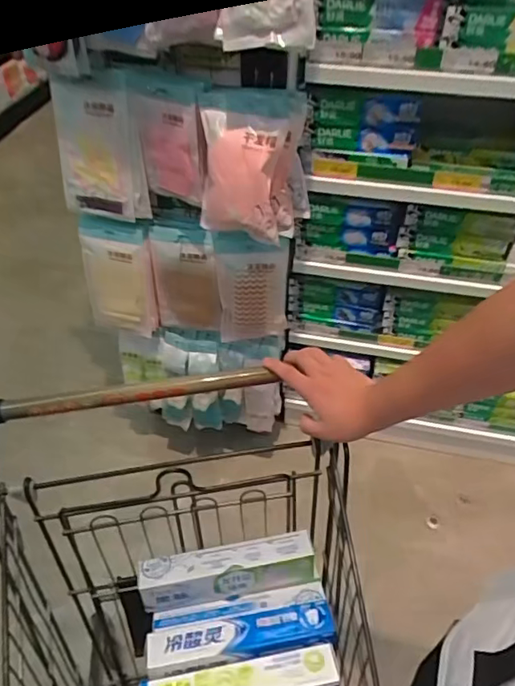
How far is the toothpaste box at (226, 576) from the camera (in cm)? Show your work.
Edge pixels: (138, 589), (314, 555)
Actual span ≈ 23.5 cm
Span in the image = √((314 − 138)² + (589 − 555)²) = 179 px
Focal length ≈ 530 px
Depth = focal length × actual span ÷ span in the image = 530 × 23.5 ÷ 179 = 69.6 cm
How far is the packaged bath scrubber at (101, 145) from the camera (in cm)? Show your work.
Edge pixels: (101, 71), (122, 221)
Actual span ≈ 29.6 cm
Span in the image = √((122 − 101)² + (221 − 71)²) = 151 px
Depth = focal length × actual span ÷ span in the image = 530 × 29.6 ÷ 151 = 103.9 cm
